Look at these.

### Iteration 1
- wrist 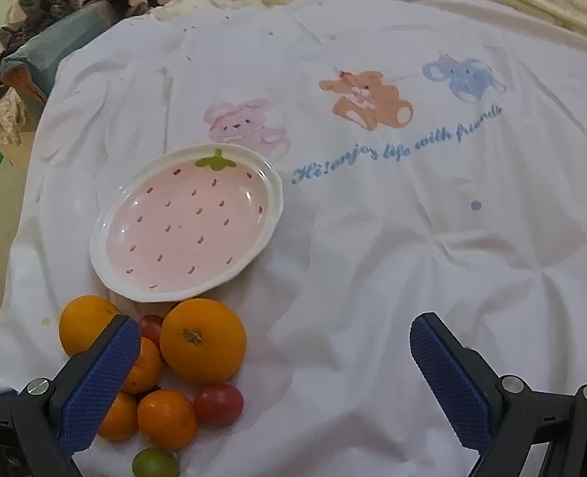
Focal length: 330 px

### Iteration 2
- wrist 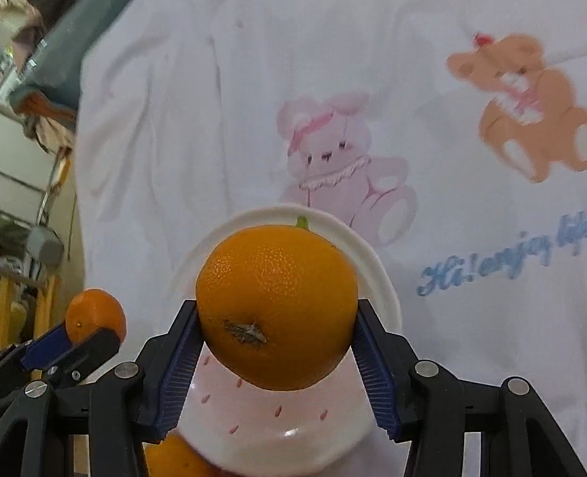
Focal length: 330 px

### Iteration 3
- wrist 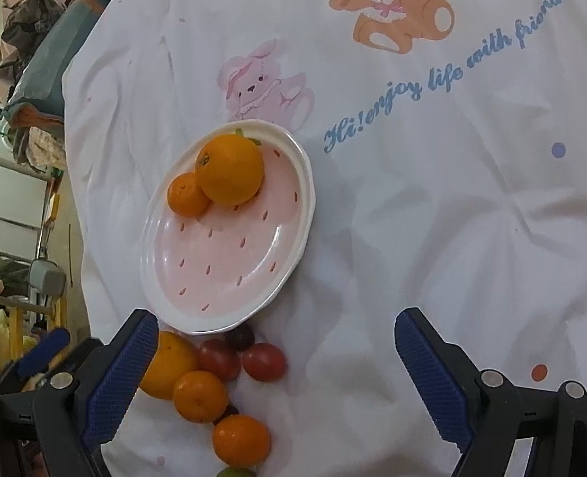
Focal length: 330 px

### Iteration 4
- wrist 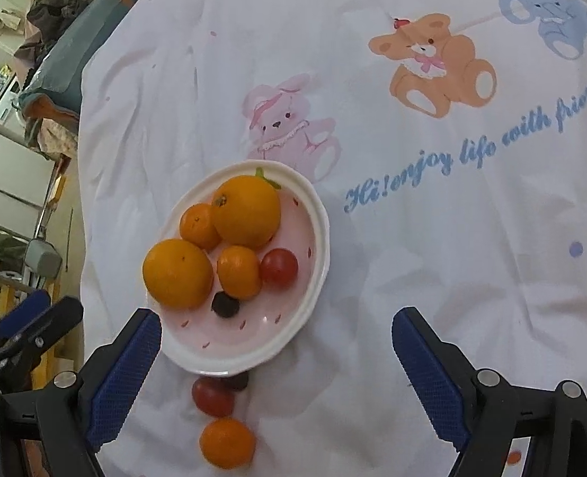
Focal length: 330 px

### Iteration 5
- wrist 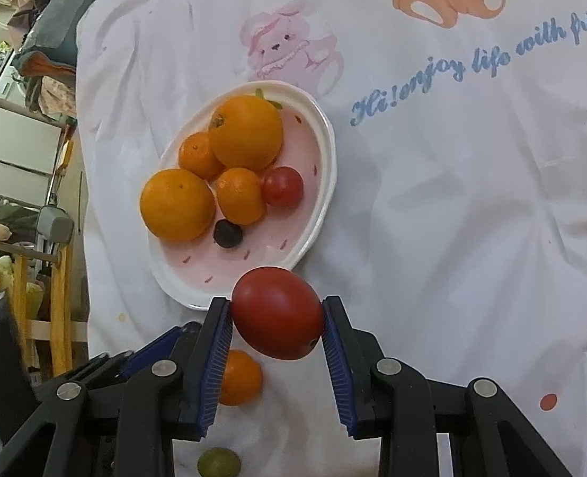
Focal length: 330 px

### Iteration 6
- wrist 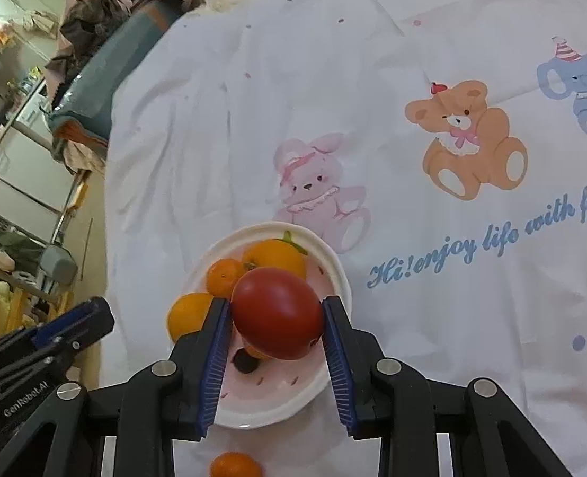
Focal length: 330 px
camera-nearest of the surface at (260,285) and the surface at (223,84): The surface at (260,285)
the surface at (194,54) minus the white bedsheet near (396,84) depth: 0.25m
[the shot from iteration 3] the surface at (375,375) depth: 0.18m
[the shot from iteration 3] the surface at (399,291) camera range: 0.19m
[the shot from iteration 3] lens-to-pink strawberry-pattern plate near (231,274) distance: 0.28m
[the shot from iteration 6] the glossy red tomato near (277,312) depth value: 0.11m
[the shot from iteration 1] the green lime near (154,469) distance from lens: 0.16m
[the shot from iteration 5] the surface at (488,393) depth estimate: 0.06m
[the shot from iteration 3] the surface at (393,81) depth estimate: 0.22m
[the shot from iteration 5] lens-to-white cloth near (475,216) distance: 0.16m
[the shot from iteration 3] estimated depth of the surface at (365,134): 0.23m
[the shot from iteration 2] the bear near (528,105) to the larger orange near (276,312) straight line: 0.22m
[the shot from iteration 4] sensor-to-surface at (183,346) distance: 0.27m
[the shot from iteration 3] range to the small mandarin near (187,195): 0.30m
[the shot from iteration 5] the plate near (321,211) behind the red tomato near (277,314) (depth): 0.09m
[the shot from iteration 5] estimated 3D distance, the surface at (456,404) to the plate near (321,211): 0.15m
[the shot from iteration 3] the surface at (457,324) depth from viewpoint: 0.17m
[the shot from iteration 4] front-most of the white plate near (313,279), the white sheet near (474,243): The white sheet
